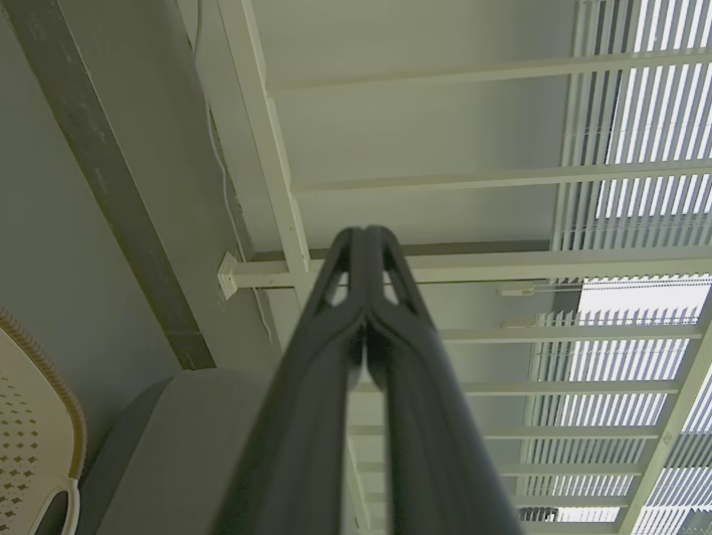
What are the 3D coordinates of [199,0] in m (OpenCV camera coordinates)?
(-0.282, -0.479, 0.827)

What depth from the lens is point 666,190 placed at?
2.998 ft

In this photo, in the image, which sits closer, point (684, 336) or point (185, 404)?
point (185, 404)

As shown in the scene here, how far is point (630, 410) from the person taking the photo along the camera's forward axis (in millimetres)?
1300

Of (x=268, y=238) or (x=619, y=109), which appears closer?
(x=619, y=109)

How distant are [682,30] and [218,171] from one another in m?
0.876

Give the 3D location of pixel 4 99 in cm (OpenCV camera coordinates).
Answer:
(-42.8, -20.3, 55.8)

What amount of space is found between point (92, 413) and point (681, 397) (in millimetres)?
1203

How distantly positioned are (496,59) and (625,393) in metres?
0.862

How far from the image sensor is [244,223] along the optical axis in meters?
1.141

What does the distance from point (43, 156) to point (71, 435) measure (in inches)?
14.26

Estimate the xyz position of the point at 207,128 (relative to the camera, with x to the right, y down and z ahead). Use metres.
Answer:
(-0.300, -0.280, 0.958)

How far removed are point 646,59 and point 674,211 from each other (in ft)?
1.271

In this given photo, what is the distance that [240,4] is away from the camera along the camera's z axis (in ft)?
2.150

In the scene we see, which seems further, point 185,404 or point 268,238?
point 268,238

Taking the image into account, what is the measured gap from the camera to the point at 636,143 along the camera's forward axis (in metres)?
0.854

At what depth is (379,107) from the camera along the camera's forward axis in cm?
101.8

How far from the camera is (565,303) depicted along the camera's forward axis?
114.7 cm

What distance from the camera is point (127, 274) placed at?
810mm

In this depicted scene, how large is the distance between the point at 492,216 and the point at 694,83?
49.4cm

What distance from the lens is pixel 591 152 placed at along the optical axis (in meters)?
0.870
